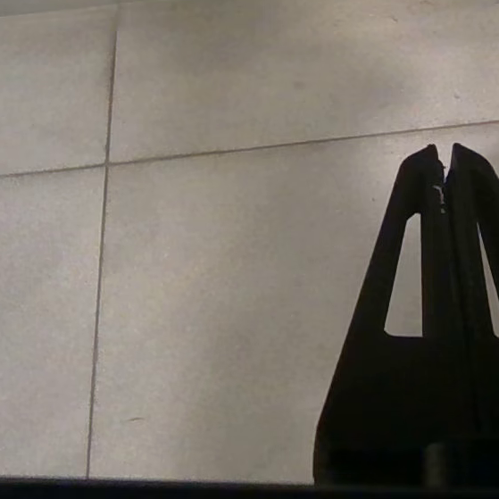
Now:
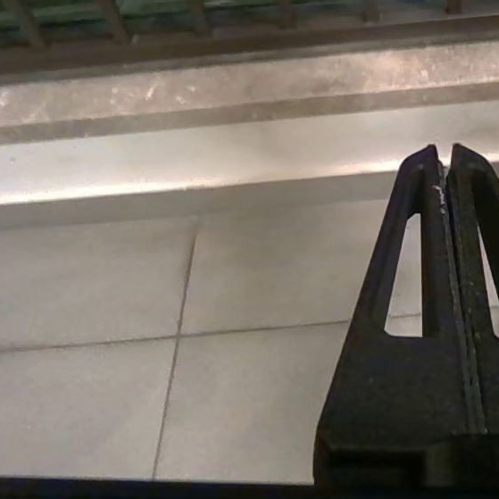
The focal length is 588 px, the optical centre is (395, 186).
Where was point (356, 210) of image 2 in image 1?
out of view
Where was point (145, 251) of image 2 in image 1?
[52, 54]
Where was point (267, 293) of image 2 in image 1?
[215, 107]
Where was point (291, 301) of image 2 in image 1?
[247, 117]
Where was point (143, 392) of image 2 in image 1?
[71, 234]
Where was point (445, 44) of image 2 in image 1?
out of view
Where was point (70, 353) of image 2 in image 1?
out of view
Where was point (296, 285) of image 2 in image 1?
[252, 96]
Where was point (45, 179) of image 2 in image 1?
out of view
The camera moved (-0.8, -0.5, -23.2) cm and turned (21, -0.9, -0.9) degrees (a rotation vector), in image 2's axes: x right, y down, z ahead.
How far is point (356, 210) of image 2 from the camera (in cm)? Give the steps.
Match in image 1: out of view, so can't triangulate
Depth ≈ 109.8 cm
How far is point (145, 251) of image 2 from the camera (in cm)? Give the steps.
Match in image 1: (52, 54)
Lens distortion: small
With the camera's turn undone = (52, 54) rotated by (-21, 0.9, 0.9) degrees = (70, 267)
Disparity in x = 70 - 145 = -75 px
Pixels from centre = 70 - 395 = -325 px
Depth = (focal length · move right - pixels from centre · move ahead) / disparity = (588 · (-0.8) - (-325) · (-23.2)) / (-75) = (-470.4 - 7540) / (-75) = -8010.4 / (-75) = 106.8 cm
